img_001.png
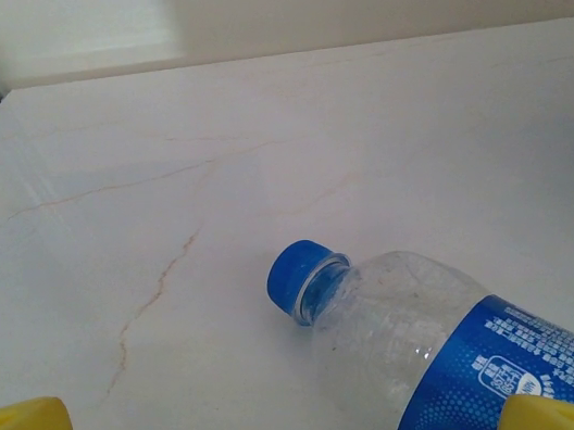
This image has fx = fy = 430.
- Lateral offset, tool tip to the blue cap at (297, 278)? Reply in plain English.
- Measured sideways from the fingers, the position of the blue cap at (297, 278) is 0.6 cm right.
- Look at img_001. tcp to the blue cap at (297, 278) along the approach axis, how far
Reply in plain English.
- Looking down the gripper's axis, the fingertips are behind the blue cap at (297, 278) by 6.7 cm.
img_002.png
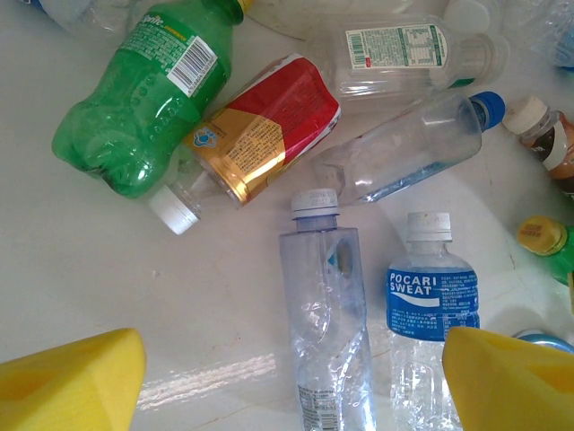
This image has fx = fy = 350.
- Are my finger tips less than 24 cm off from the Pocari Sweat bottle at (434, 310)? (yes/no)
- Yes
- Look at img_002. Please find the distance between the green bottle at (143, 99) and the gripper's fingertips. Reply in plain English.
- Measured at the fingertips, my distance to the green bottle at (143, 99) is 16.1 cm.
